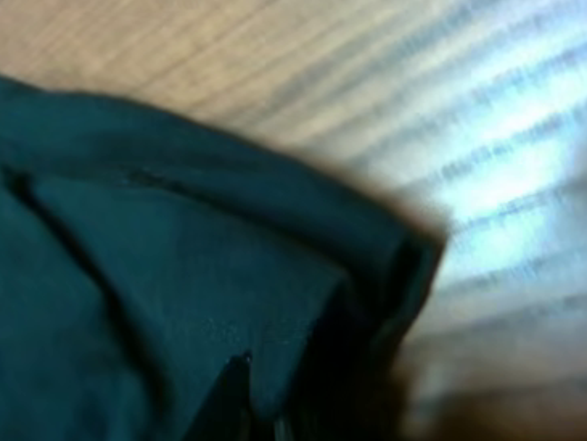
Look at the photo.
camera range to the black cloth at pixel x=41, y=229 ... 14cm
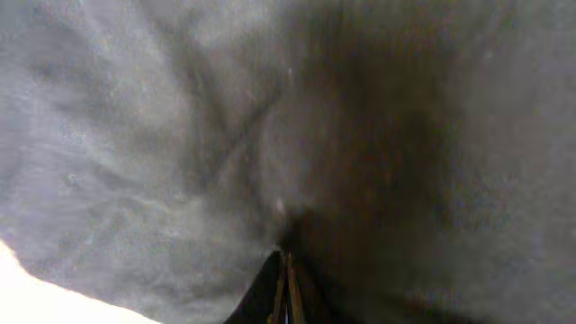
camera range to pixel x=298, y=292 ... 7cm
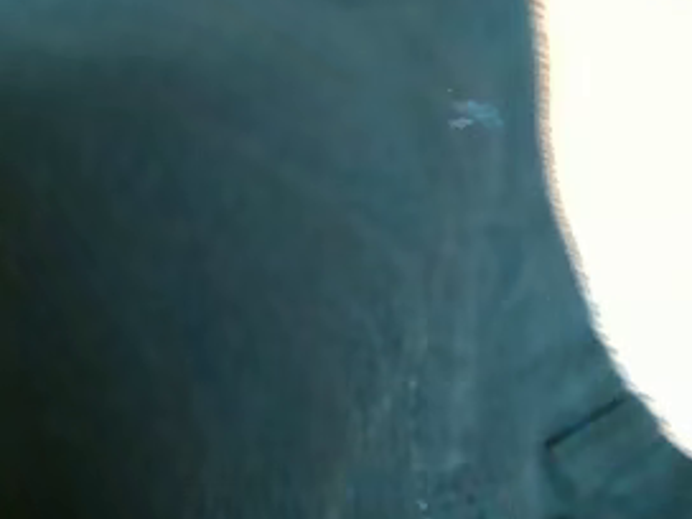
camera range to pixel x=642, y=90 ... 38cm
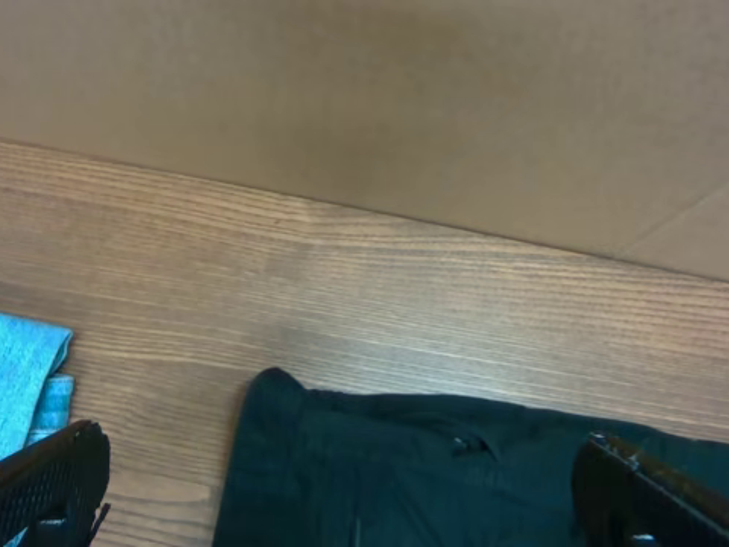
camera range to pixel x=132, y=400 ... 37cm
